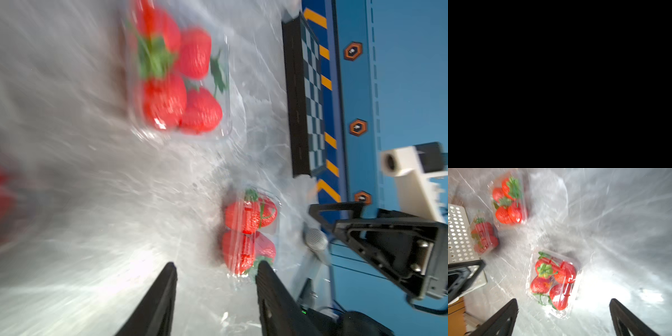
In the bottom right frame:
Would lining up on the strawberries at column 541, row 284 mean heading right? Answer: no
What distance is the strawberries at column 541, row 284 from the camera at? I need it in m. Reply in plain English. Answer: The strawberries at column 541, row 284 has a depth from the camera of 0.179 m.
